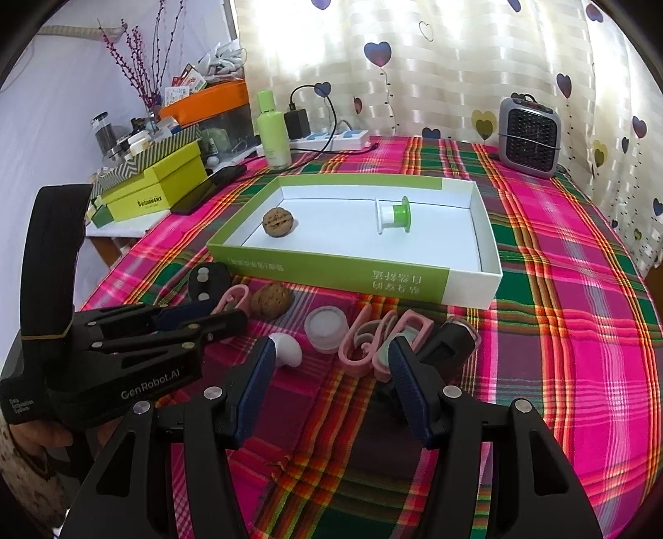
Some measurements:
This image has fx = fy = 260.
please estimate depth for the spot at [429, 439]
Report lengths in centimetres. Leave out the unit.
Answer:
6.2
